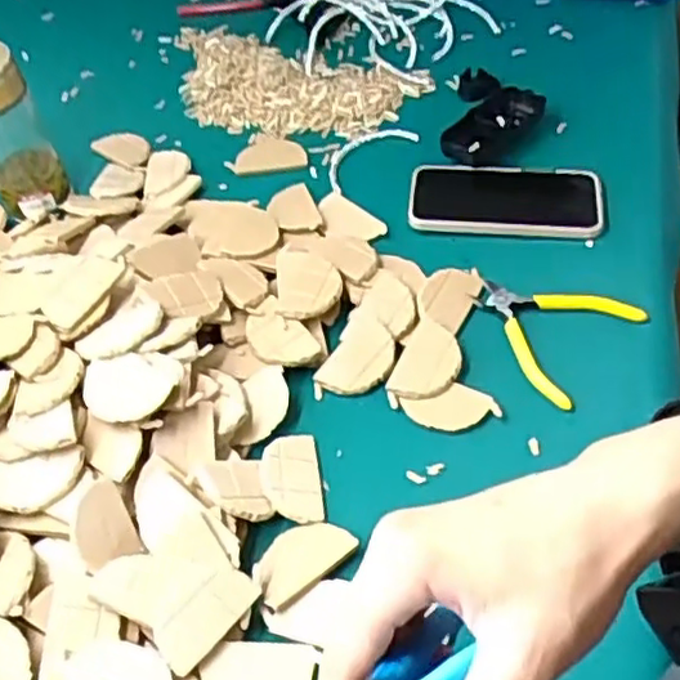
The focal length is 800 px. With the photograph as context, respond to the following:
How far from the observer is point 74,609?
0.470 m

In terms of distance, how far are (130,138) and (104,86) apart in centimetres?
12.0

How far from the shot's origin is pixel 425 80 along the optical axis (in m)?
0.824

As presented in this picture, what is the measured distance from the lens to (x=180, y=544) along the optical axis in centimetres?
50.0

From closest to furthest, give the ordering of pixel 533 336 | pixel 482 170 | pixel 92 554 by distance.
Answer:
pixel 92 554 → pixel 533 336 → pixel 482 170

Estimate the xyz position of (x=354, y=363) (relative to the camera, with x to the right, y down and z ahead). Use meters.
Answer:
(0.011, 0.018, 0.611)

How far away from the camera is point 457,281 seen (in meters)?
0.652

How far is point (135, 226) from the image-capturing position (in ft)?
2.301

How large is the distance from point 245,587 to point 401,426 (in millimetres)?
168

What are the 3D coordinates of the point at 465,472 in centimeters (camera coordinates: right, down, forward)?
(8.8, 9.3, 55.9)

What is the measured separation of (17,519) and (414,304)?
329 mm

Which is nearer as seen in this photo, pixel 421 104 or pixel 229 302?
pixel 229 302

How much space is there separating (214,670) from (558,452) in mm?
274

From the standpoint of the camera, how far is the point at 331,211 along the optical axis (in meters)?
0.716

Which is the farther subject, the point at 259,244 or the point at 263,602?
the point at 259,244

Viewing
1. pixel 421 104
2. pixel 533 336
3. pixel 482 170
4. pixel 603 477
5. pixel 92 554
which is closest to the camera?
pixel 603 477

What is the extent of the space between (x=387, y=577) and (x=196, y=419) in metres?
0.320

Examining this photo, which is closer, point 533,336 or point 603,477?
point 603,477

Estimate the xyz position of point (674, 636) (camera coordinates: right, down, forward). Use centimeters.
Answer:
(12.1, 10.7, 28.8)

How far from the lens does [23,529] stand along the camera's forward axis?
0.502 meters

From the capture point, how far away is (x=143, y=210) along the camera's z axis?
731 millimetres

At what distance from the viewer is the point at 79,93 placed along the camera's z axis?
87.4 centimetres

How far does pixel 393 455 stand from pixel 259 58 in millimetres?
491
